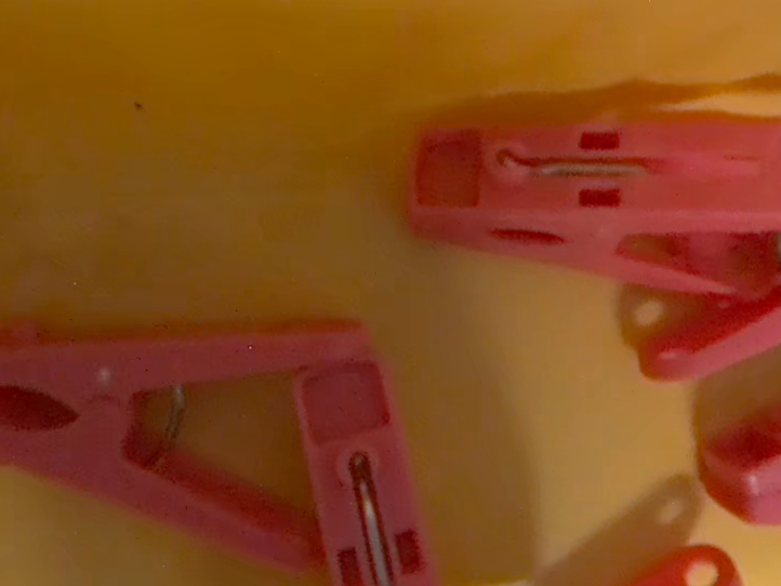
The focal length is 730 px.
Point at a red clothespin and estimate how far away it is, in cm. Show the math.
Position in the image: (765, 214)
Edges: (703, 118), (715, 370)
Size in pixels = √((715 − 703)² + (370 − 118)²) = 252 px
Actual size ≈ 3.5 cm
Distance from the camera = focal length × actual size ÷ size in pixels = 730 × 3.5 ÷ 252 = 10.1 cm
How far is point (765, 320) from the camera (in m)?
0.10
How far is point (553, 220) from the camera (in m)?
0.10
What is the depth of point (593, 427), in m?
0.11
